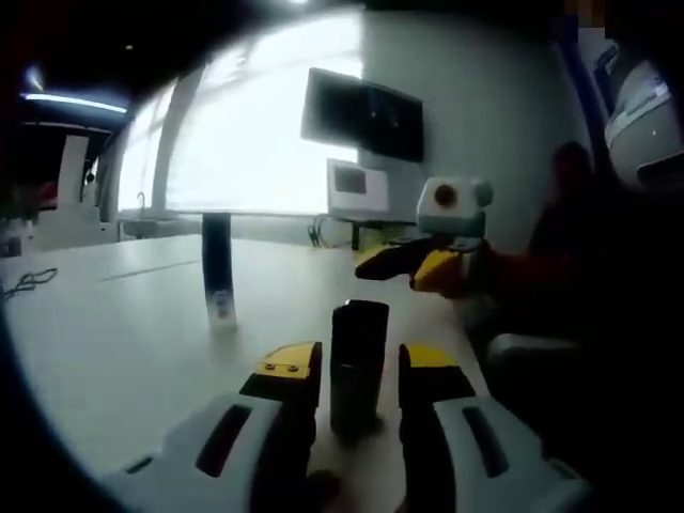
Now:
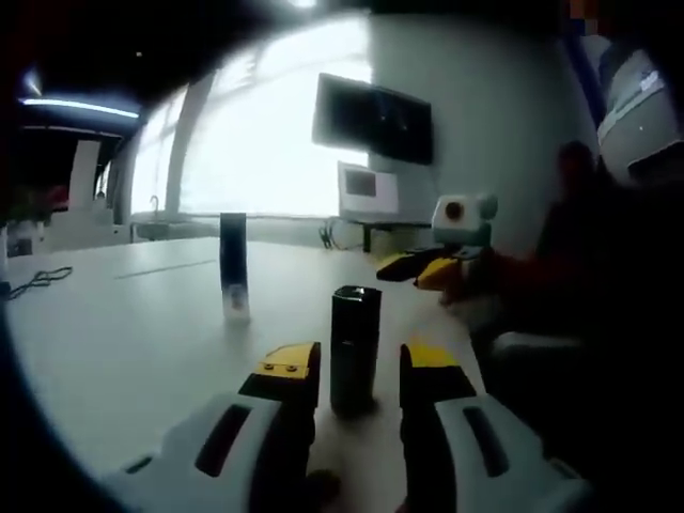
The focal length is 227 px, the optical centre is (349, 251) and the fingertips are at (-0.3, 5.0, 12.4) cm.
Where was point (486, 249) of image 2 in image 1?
[483, 242]
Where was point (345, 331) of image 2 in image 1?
[345, 352]
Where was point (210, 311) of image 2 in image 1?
[197, 311]
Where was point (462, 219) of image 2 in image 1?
[455, 206]
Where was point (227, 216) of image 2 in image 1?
[210, 216]
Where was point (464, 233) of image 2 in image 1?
[457, 221]
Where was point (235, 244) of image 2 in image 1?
[219, 246]
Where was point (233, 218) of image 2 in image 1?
[217, 218]
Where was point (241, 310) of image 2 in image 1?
[226, 318]
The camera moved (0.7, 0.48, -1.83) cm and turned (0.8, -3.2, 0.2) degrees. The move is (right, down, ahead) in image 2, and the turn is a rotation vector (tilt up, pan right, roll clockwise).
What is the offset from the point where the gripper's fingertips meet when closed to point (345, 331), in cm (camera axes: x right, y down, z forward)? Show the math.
Same point in image 1: (345, 352)
Lens distortion: too large to triangulate
Depth by eye ≈ 11.0 cm
Right of the camera ≈ -0.2 cm
Down from the camera ≈ 4.1 cm
Offset = (right, down, depth) - fingertips = (-0.2, 4.1, 11.0) - (-0.3, 5.0, 12.4) = (0.1, -0.9, -1.4) cm
Would the fingertips close on that exact spot? yes
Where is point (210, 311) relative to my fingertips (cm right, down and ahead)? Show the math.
Same point in image 1: (197, 311)
Lens distortion: too large to triangulate
Depth by eye ≈ 26.6 cm
Right of the camera ≈ -19.6 cm
Down from the camera ≈ 8.5 cm
Offset = (right, down, depth) - fingertips = (-19.6, 8.5, 26.6) - (-0.3, 5.0, 12.4) = (-19.3, 3.5, 14.2) cm
Would the fingertips close on that exact spot? no
